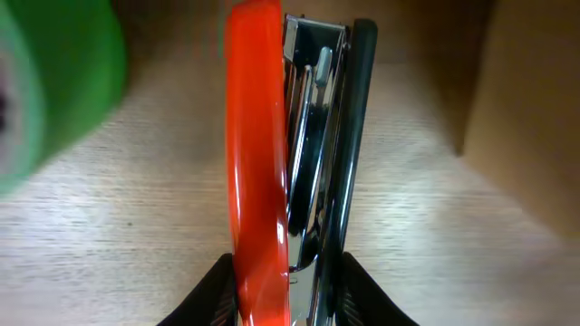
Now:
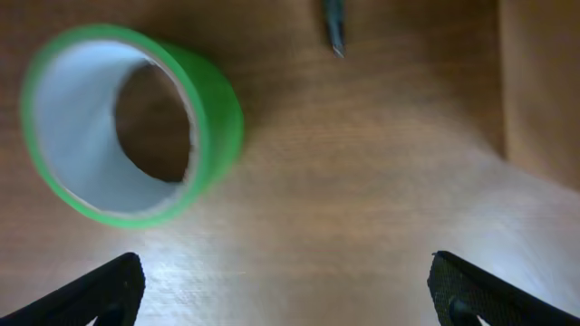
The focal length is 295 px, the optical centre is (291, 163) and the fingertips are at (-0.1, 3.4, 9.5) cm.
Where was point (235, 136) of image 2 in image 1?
[101, 81]
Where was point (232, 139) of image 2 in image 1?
[96, 86]
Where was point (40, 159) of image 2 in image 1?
out of view
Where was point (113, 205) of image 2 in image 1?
out of view
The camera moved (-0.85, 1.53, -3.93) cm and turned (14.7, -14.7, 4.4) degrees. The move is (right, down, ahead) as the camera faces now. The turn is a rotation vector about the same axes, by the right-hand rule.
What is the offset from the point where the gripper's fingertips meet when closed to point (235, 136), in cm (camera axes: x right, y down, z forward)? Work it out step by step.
In image 1: (101, 81)
Lens distortion: small
Corrected for the turn = (101, 81) rotated by (-14.7, 14.7, -4.4) degrees = (196, 174)
Parallax in x = 196 - 235 = -39 px
Pixels from centre = 196 - 291 = -95 px
Depth = (focal length × move right - pixels from centre × move ahead) / parallax = (295 × (-0.85) - (-95) × (-3.93)) / (-39) = (-250.75 - 373.35) / (-39) = -624.1 / (-39) = 16.0 cm
Right of the camera = (x - centre x) × depth / focal length = (235 - 291) × 16.0 / 295 = -3.0 cm
Down from the camera = (y - centre y) × depth / focal length = (136 - 163) × 16.0 / 295 = -1.5 cm
Offset = (right, down, depth) - fingertips = (-3.0, -1.5, 16.0) - (-0.1, 3.4, 9.5) = (-2.9, -4.9, 6.5) cm
Between the fingers? no
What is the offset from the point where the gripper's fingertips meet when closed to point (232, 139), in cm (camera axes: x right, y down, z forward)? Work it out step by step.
In image 1: (96, 86)
Lens distortion: small
Corrected for the turn = (96, 86) rotated by (-14.7, 14.7, -4.4) degrees = (192, 178)
Parallax in x = 192 - 232 = -40 px
Pixels from centre = 192 - 291 = -99 px
Depth = (focal length × move right - pixels from centre × move ahead) / parallax = (295 × (-0.85) - (-99) × (-3.93)) / (-40) = (-250.75 - 389.07) / (-40) = -639.82 / (-40) = 16.0 cm
Right of the camera = (x - centre x) × depth / focal length = (232 - 291) × 16.0 / 295 = -3.2 cm
Down from the camera = (y - centre y) × depth / focal length = (139 - 163) × 16.0 / 295 = -1.3 cm
Offset = (right, down, depth) - fingertips = (-3.2, -1.3, 16.0) - (-0.1, 3.4, 9.5) = (-3.1, -4.7, 6.5) cm
Between the fingers? no
